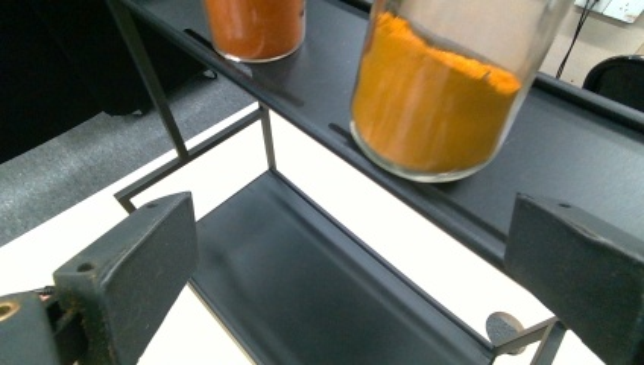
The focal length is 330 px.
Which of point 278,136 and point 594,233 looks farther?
point 278,136

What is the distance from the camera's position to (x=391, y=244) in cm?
46.5

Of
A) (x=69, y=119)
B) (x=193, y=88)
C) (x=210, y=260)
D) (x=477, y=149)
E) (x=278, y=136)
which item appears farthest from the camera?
(x=193, y=88)

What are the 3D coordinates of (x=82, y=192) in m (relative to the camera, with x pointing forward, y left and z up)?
(1.228, 0.894, -0.038)

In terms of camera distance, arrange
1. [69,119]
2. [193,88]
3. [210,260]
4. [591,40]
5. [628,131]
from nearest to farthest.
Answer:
[628,131]
[210,260]
[591,40]
[69,119]
[193,88]

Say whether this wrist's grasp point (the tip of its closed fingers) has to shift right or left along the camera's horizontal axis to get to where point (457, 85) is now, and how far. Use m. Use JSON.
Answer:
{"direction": "right", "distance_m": 0.036}

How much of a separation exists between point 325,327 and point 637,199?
0.321 metres

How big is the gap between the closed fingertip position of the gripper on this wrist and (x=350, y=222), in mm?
377

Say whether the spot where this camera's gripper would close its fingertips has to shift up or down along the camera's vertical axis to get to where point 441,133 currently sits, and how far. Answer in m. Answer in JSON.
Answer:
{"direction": "up", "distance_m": 0.024}

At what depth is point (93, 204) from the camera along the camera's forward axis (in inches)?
19.60

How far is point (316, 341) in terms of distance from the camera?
0.377m

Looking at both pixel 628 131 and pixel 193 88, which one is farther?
pixel 193 88

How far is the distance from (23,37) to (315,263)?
1227mm

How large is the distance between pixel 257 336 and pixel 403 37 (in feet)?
1.199

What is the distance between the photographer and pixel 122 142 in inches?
54.76

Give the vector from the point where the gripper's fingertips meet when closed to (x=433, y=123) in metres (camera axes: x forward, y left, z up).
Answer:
(0.006, -0.032, 0.027)

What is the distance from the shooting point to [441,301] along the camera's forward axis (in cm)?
41.7

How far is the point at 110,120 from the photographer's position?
4.792 ft

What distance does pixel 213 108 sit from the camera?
148.6 centimetres

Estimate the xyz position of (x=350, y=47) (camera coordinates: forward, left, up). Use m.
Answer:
(0.211, -0.018, 0.086)

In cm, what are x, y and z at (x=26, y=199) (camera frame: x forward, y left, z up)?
(118.8, 106.9, -6.5)

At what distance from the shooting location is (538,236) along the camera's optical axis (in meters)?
0.082

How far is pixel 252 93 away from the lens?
0.175m

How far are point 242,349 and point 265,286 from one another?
74 millimetres

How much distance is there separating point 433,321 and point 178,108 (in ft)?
4.661

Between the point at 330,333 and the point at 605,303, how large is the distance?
35.3cm

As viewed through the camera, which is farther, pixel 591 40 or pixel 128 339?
pixel 591 40
